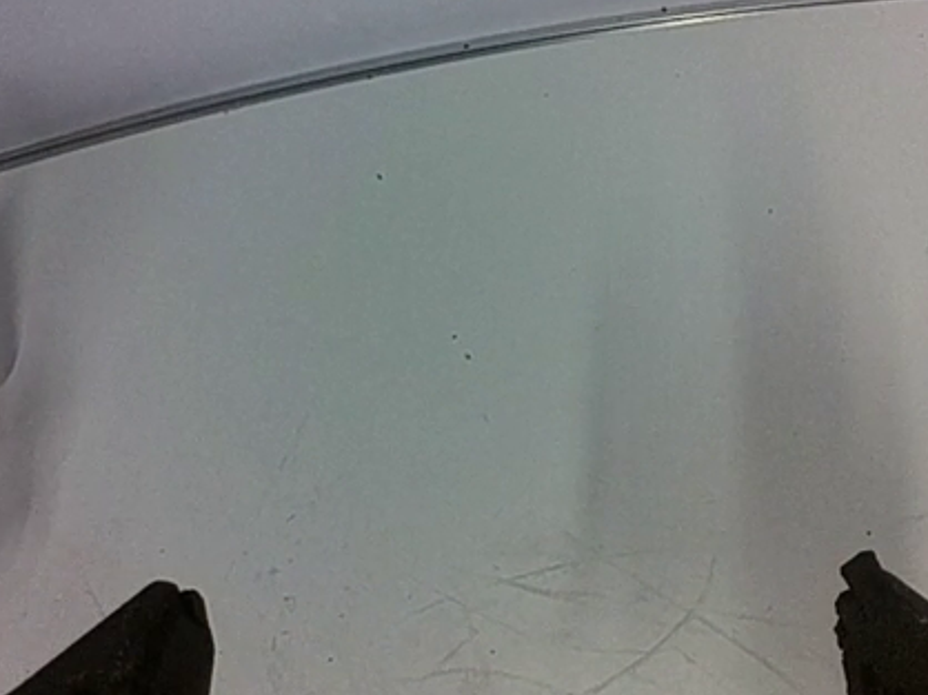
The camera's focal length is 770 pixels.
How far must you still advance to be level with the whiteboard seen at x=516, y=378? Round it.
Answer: 27 centimetres ahead.
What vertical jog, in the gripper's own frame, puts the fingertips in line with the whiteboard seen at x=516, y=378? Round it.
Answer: Move the gripper 15 centimetres down.
